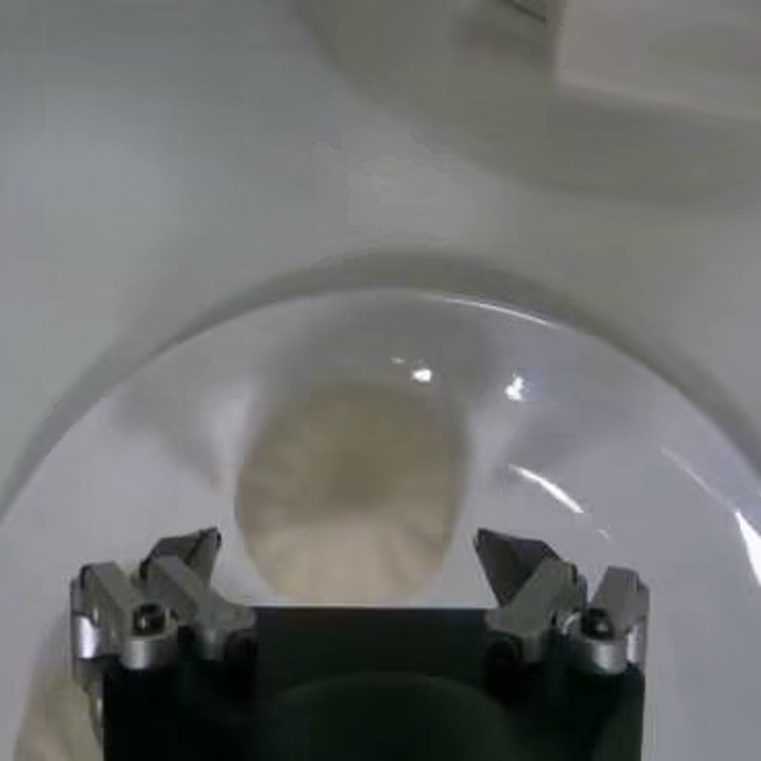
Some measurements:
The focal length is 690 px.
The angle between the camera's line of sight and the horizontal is 81 deg.
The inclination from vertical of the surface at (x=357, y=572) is 88 deg.
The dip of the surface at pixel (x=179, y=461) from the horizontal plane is 20 deg.
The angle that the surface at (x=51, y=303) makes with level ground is 0 deg.
